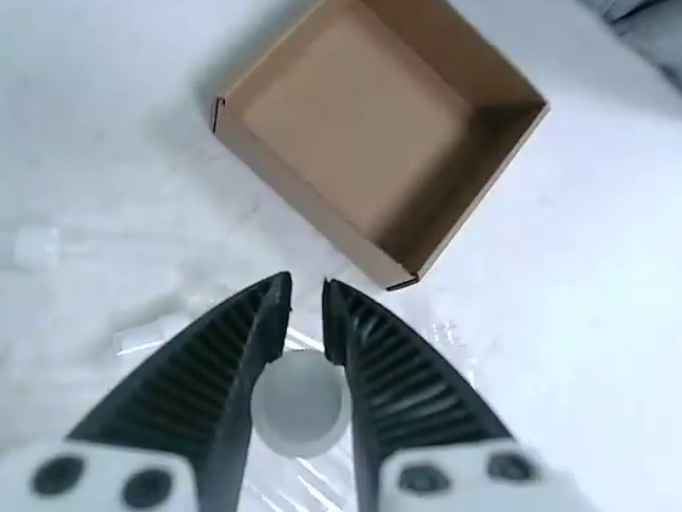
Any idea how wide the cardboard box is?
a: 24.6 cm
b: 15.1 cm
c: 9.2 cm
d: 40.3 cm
b: 15.1 cm
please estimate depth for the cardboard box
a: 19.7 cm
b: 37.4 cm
b: 37.4 cm
